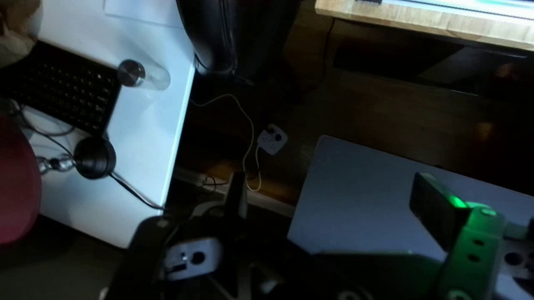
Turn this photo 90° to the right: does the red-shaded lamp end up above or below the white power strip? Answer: Above.
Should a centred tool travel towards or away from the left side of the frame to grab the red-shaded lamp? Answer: Towards.
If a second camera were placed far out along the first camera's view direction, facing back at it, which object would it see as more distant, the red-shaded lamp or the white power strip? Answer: The red-shaded lamp.
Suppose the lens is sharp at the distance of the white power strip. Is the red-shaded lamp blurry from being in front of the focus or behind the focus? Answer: In front of the focus.
